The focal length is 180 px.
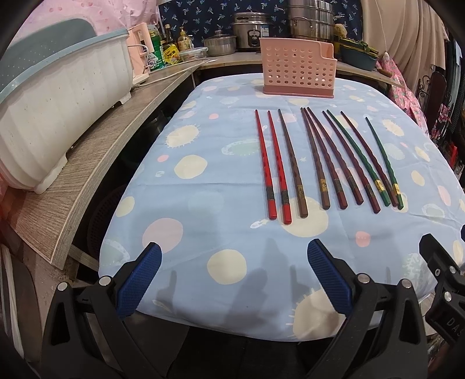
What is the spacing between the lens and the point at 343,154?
0.23 metres

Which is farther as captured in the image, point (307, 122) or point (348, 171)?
point (307, 122)

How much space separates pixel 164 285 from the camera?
144 mm

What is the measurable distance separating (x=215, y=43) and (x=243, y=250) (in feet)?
3.27

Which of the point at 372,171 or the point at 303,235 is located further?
the point at 372,171

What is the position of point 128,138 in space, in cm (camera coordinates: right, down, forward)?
(-16.3, -7.8, 23.4)

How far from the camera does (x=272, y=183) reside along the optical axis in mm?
209

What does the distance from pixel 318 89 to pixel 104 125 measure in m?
0.49

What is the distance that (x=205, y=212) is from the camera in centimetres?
19.5

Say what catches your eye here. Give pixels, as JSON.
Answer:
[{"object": "white tub", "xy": [55, 96]}]

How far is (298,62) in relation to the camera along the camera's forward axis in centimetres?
31.4

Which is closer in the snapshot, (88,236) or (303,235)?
(303,235)

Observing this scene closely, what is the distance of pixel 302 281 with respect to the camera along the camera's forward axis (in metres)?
0.13

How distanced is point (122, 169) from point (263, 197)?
1.890 ft

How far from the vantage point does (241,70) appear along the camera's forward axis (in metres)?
0.64

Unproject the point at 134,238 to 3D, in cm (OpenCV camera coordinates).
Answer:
(-11.5, 5.8, 18.1)

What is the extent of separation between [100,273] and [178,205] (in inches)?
5.47

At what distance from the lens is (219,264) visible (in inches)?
6.02
